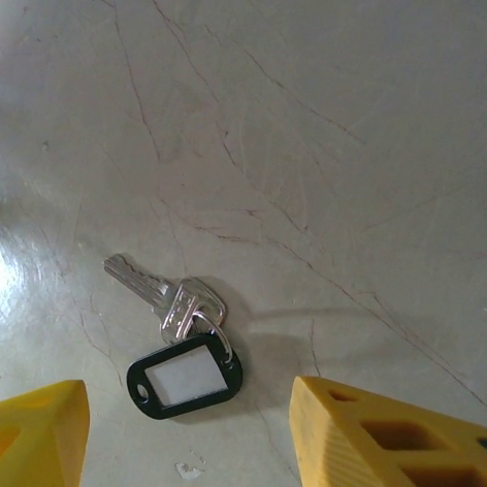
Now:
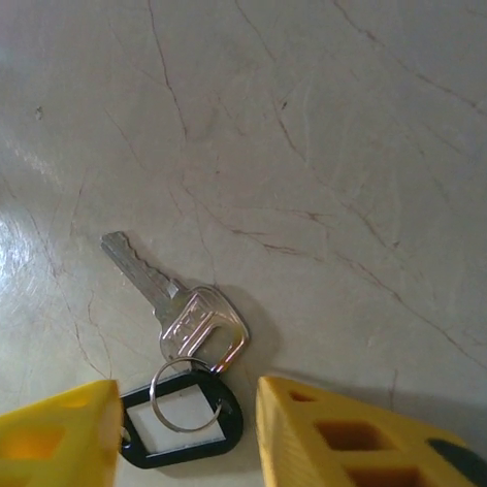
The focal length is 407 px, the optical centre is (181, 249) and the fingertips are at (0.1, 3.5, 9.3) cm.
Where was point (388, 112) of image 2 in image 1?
[294, 136]
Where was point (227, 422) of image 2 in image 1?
[229, 375]
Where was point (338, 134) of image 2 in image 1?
[263, 152]
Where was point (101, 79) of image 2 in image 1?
[93, 118]
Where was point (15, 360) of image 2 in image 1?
[31, 351]
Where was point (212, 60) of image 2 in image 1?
[174, 102]
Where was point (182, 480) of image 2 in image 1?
[194, 425]
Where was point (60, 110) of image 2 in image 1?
[62, 143]
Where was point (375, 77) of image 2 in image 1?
[284, 112]
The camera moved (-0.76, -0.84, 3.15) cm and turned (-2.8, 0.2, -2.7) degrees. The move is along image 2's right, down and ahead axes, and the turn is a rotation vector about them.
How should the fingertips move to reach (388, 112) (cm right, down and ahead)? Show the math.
Same point in image 1: (294, 136)
Lens distortion: small
Without the rotation = (294, 136) rotated by (2.8, -0.2, 2.7) degrees = (300, 120)
Shift in x = 300 - 388 = -88 px
Pixels from centre = 300 - 181 = 119 px
Depth = (focal length * move right - pixels from centre * move ahead) / shift = (407 * (-0.76) - 119 * 3.15) / (-88) = (-309.32 - 374.85) / (-88) = -684.17 / (-88) = 7.8 cm
Right of the camera = (x - centre x) * depth / focal length = (388 - 181) * 7.8 / 407 = 4.0 cm
Down from the camera = (y - centre y) * depth / focal length = (112 - 249) * 7.8 / 407 = -2.6 cm
Offset = (right, down, depth) - fingertips = (4.0, -2.6, 7.8) - (0.1, 3.5, 9.3) = (3.9, -6.1, -1.5) cm
Would the fingertips close on that exact spot? no
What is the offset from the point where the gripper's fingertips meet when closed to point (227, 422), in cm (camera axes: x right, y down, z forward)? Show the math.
Same point in image 1: (229, 375)
Lens distortion: small
Without the rotation = (229, 375) rotated by (2.8, -0.2, 2.7) degrees = (221, 356)
Shift in y = 356 - 422 = -66 px
Pixels from centre = 356 - 249 = 107 px
Depth = (focal length * move down - pixels from centre * move ahead) / shift = (407 * (-0.84) - 107 * 3.15) / (-66) = (-341.88 - 337.05) / (-66) = -678.93 / (-66) = 10.3 cm
Right of the camera = (x - centre x) * depth / focal length = (227 - 181) * 10.3 / 407 = 1.2 cm
Down from the camera = (y - centre y) * depth / focal length = (422 - 249) * 10.3 / 407 = 4.4 cm
Offset = (right, down, depth) - fingertips = (1.2, 4.4, 10.3) - (0.1, 3.5, 9.3) = (1.1, 0.9, 1.0) cm
Would the fingertips close on that exact spot? maybe
